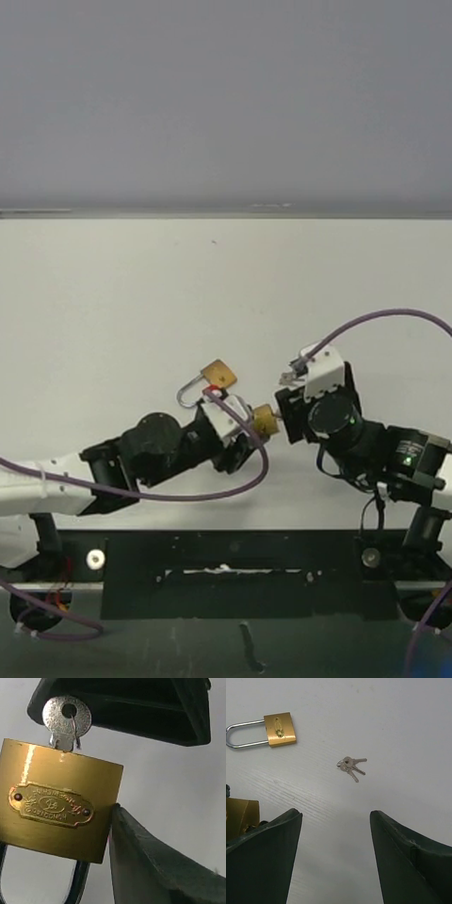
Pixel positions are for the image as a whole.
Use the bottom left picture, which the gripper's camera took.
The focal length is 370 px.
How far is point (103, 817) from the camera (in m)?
0.138
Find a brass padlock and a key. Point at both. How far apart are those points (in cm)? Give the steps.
Brass padlock: at (55, 798), depth ~ 13.5 cm
Key: at (64, 721), depth ~ 14.6 cm
Difference across the image ~ 3.0 cm
Depth difference = 14.6 - 13.5 = 1.1 cm
Total distance = sqrt(difference across the image**2 + depth difference**2) = sqrt(3.0**2 + 1.1**2) = 3.2 cm
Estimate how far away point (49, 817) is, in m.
0.136
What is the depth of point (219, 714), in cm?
34.8
